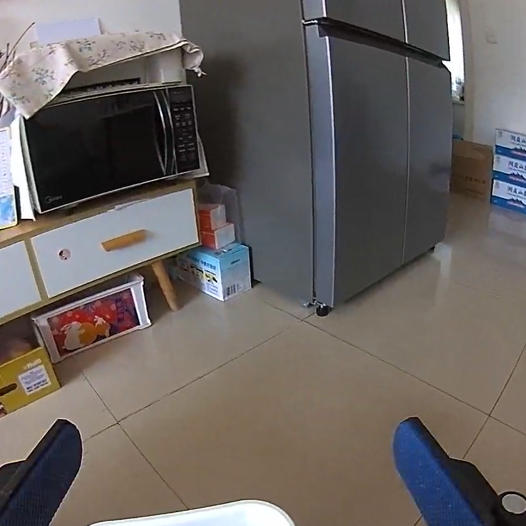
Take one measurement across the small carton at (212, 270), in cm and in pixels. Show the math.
True size ≈ 16.1 cm
Edges: (210, 249), (215, 298)
Apparent size = √((215 - 210)² + (298 - 249)²) = 49 px
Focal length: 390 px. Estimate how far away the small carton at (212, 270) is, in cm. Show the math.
Depth = focal length × true size / apparent size = 390 × 16.1 / 49 = 128.1 cm
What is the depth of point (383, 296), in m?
1.172
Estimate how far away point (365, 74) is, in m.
0.820
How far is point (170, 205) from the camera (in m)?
1.014
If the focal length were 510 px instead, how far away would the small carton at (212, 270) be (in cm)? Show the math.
Depth = focal length × true size / apparent size = 510 × 16.1 / 49 = 167.6 cm
